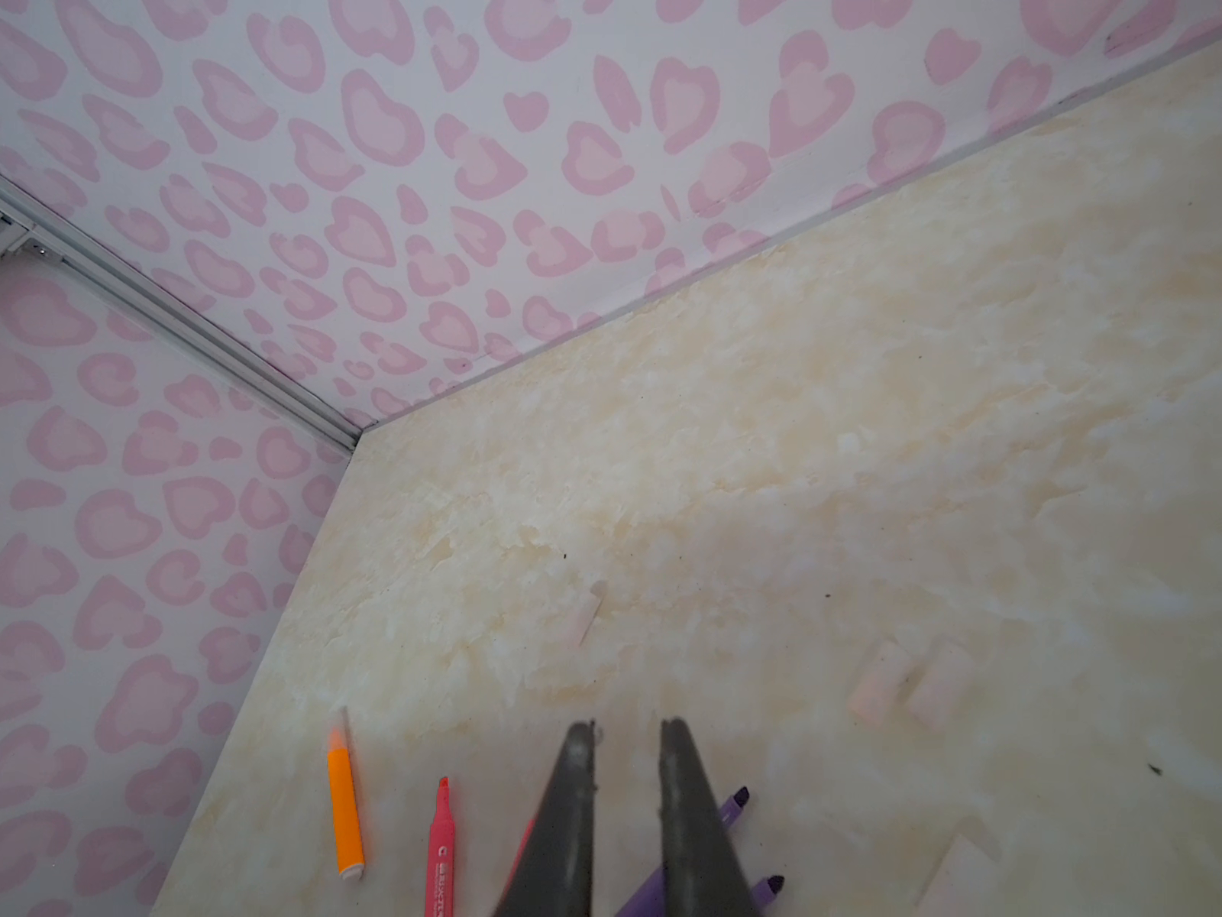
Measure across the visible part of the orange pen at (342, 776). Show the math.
Actual span ≈ 13.6 cm
Endpoints: (336, 714), (352, 878)
Apparent span = √((352 − 336)² + (878 − 714)²) = 165 px
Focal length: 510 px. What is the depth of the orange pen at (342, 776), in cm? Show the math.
Depth = focal length × actual span / apparent span = 510 × 13.6 / 165 = 42.0 cm
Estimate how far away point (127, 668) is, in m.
0.552
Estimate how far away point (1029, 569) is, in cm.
24.0
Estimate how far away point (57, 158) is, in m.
0.507
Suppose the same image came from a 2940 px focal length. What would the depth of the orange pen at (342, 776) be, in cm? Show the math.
Depth = focal length × actual span / apparent span = 2940 × 13.6 / 165 = 242.3 cm
